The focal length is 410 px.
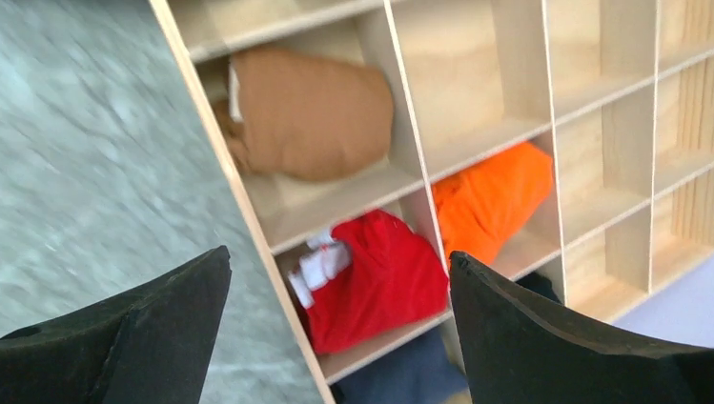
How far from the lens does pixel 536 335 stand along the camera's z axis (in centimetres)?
7.9

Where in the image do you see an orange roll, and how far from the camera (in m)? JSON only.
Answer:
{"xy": [494, 197], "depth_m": 0.300}

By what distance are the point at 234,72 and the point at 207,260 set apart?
4.74 inches

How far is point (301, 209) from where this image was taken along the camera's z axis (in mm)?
278

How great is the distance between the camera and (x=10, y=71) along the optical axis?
206 millimetres

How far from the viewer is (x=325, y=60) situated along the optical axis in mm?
239

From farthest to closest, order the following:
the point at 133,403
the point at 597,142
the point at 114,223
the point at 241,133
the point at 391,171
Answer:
the point at 597,142, the point at 391,171, the point at 114,223, the point at 241,133, the point at 133,403

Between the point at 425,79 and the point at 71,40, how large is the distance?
0.702ft

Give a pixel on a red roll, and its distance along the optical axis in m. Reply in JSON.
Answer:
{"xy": [384, 278], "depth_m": 0.267}

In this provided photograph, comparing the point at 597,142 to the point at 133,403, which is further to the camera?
the point at 597,142

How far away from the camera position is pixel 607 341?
0.07 m

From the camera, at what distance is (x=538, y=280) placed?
0.37 meters

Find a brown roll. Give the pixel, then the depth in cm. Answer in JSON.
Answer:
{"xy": [313, 111], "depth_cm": 23.1}

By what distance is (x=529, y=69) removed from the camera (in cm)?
30.0

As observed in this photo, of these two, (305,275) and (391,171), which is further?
(391,171)

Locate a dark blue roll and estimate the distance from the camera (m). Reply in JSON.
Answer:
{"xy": [398, 393], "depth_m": 0.316}

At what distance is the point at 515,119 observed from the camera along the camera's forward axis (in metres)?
0.32

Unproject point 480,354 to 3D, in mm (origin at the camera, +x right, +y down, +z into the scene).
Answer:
(34, 42, 113)

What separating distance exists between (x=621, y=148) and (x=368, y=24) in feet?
0.89

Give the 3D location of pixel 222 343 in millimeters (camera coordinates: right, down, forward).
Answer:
(-97, 102, 294)

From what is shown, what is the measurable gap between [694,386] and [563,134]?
14.17 inches
